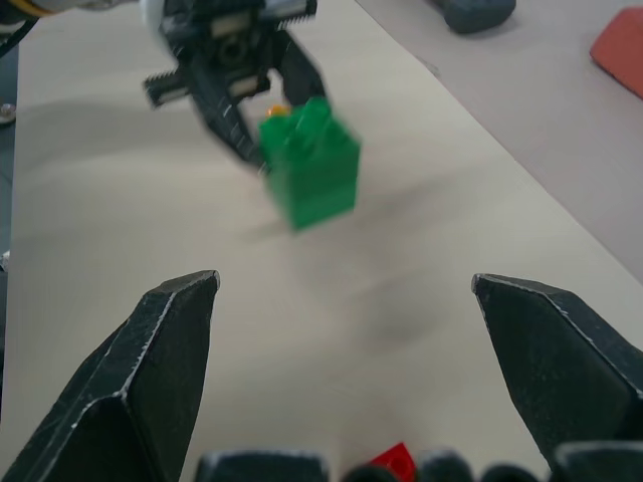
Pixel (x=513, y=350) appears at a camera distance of 8.6 cm.
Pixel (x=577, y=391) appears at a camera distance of 6.7 cm.
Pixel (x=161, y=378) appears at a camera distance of 6.6 cm.
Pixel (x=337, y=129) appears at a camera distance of 18.0 cm.
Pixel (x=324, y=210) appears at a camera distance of 20.9 cm.
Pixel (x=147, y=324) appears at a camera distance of 6.8 cm.
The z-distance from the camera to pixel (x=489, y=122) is 37.0 cm.
